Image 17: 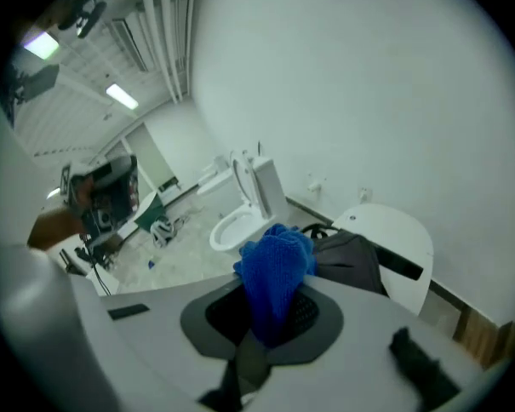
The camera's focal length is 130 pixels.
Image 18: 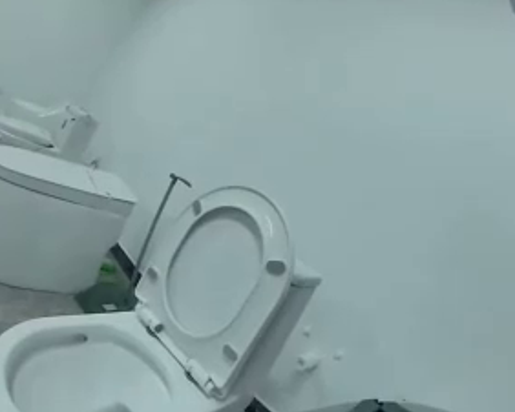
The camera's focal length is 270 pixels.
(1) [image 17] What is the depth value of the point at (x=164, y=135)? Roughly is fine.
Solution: 10 feet
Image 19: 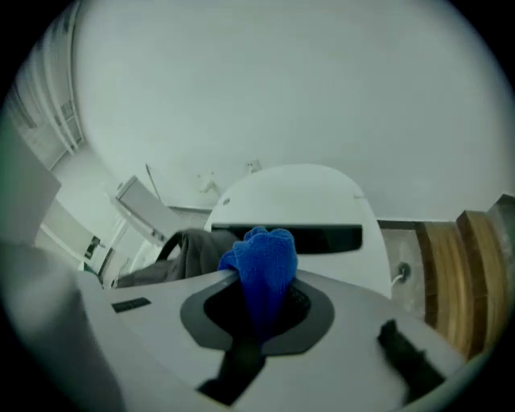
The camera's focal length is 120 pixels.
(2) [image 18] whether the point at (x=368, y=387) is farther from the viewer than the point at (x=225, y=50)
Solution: no
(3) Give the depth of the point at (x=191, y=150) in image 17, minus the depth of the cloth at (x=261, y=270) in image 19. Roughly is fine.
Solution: 12 feet
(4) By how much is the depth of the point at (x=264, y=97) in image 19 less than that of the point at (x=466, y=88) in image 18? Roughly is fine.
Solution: 2 feet
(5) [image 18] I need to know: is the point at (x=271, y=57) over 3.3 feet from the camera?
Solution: yes
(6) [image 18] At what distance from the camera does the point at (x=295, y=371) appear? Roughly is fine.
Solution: 3 feet
